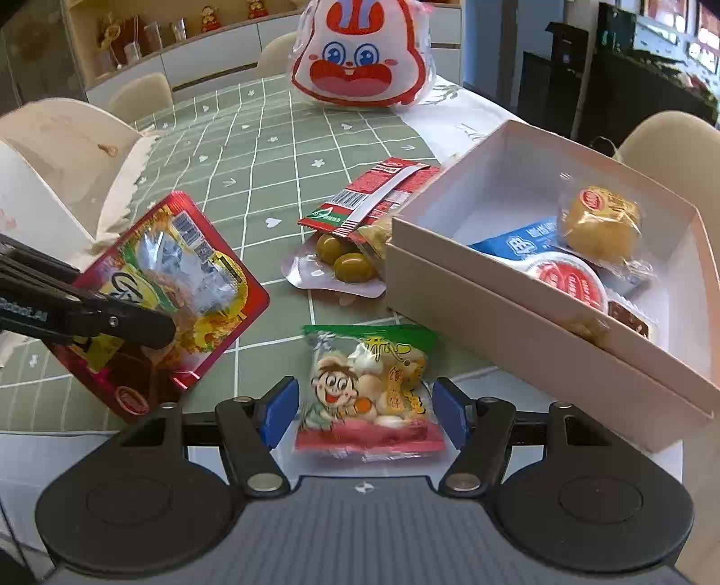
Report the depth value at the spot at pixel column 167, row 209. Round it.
That's 16 centimeters.

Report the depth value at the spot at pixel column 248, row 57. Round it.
That's 102 centimeters.

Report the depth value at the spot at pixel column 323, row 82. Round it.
That's 41 centimeters.

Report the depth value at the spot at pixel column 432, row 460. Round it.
That's 13 centimeters.

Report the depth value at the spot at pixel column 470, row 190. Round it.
That's 23 centimeters.

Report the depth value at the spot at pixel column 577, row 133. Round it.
That's 178 centimeters.

